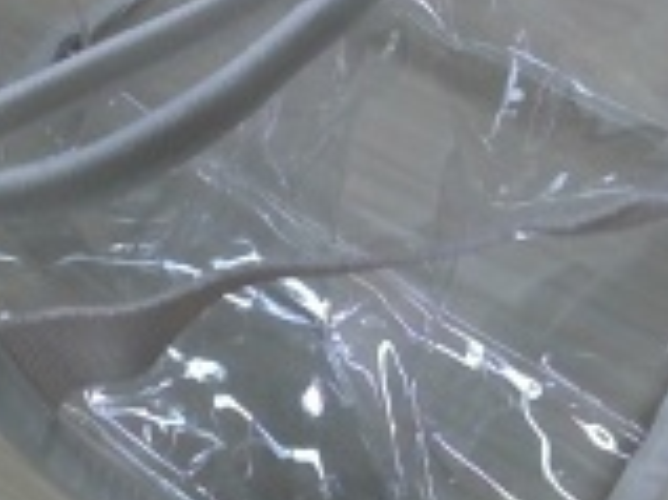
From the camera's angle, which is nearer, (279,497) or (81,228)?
(279,497)

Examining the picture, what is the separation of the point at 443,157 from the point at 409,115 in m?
0.021

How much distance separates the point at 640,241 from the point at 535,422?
73 mm

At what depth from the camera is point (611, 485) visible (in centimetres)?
25.8

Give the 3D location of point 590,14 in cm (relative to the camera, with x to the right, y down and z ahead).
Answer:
(9.3, -8.6, 35.3)

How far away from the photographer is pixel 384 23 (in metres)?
0.349

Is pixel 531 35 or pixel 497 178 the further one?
pixel 531 35

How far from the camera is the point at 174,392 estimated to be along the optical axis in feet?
0.885

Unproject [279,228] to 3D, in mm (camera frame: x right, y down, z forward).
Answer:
(-19, -7, 300)

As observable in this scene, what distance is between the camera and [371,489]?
10.09 inches

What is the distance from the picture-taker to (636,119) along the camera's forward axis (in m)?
0.327

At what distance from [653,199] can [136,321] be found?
0.171m

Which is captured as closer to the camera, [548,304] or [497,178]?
[548,304]

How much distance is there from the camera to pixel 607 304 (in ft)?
0.949

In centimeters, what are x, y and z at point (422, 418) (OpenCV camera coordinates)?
(2.5, 4.9, 26.7)

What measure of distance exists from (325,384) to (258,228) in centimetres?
5.9

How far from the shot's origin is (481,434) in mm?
265

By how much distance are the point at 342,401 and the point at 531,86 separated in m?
0.138

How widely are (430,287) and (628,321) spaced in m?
0.059

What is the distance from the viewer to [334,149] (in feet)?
1.043

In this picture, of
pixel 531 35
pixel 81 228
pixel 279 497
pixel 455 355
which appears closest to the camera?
pixel 279 497

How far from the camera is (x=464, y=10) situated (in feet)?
1.159

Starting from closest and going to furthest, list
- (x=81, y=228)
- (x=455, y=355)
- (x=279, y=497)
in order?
(x=279, y=497) < (x=455, y=355) < (x=81, y=228)
